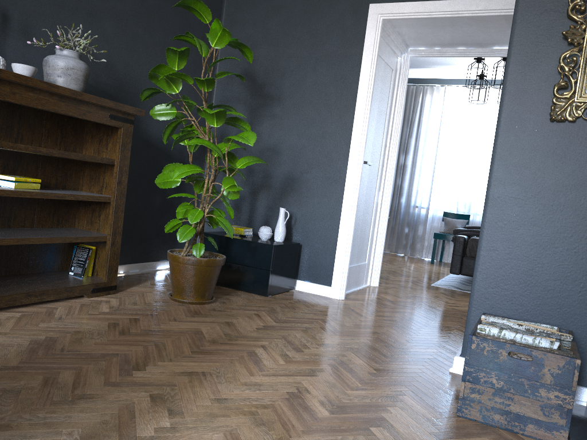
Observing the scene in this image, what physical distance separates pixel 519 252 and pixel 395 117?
2591 mm

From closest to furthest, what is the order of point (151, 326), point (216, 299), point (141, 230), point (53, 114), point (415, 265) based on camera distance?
point (151, 326) < point (53, 114) < point (216, 299) < point (141, 230) < point (415, 265)

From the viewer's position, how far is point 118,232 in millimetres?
3167

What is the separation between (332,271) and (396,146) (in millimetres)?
1478

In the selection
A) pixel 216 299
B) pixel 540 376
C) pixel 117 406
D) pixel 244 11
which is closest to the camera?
pixel 117 406

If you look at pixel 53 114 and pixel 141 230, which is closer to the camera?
pixel 53 114

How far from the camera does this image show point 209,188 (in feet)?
10.8

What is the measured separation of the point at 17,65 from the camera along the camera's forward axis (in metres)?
2.51

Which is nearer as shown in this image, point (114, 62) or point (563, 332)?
point (563, 332)

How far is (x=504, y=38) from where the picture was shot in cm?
410

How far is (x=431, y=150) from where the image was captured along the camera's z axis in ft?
26.9

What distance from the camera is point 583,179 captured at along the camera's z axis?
90.3 inches

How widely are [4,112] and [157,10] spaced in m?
1.50

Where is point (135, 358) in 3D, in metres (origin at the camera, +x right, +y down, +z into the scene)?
(-0.67, 0.55, 2.15)

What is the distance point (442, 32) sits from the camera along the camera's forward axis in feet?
13.6

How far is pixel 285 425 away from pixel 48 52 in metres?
2.59

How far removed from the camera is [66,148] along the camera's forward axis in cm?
319

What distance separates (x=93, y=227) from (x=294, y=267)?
155cm

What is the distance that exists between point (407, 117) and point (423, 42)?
398 centimetres

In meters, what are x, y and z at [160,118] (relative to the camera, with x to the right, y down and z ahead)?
(-0.89, -0.73, 3.41)

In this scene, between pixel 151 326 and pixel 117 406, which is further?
pixel 151 326

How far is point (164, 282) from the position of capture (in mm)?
3764

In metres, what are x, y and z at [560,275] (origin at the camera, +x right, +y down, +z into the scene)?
(1.23, 0.22, 2.33)
